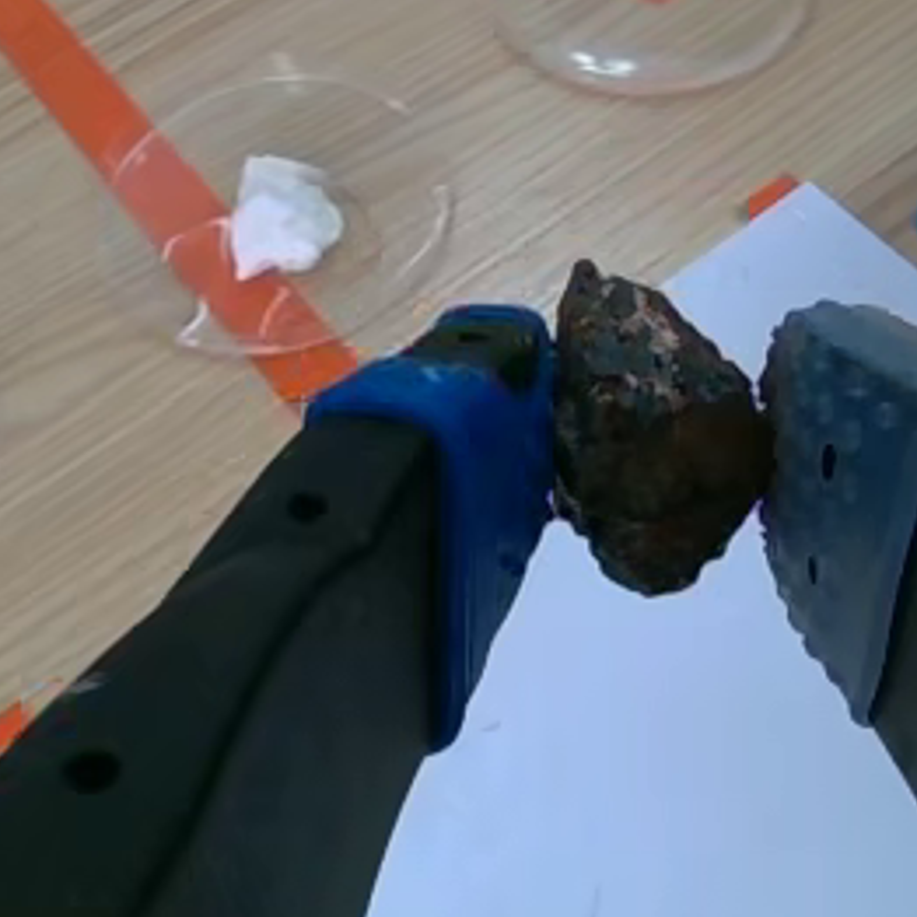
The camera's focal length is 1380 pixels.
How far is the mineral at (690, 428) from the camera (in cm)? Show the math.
Physical span ≈ 2.1 cm
Edge pixels: (554, 428), (768, 428)
Span in the image = 768 − 554 = 214 px
Distance = focal length × physical span / span in the image = 1380 × 2.1 / 214 = 13.5 cm
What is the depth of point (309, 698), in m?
0.090
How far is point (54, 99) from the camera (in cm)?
37.6
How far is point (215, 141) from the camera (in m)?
0.364
